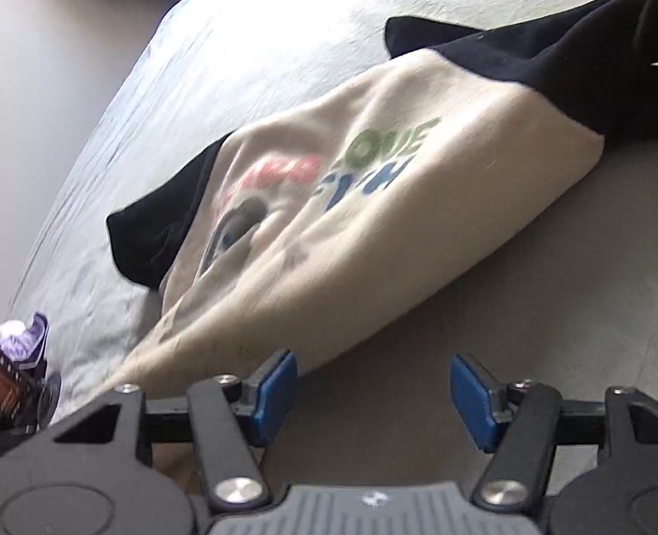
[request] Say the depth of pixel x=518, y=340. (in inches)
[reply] It's roughly 6.9 inches from the lens.
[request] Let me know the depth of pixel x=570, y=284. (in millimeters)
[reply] It's about 170 millimeters away.
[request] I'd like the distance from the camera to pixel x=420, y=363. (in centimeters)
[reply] 20.1 centimeters, roughly.
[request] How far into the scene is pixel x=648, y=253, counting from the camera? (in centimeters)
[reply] Pixel x=648, y=253 sits about 15.1 centimeters away.
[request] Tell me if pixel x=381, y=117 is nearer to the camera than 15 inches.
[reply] yes
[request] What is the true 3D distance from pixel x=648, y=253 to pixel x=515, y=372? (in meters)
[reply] They're about 0.075 meters apart.
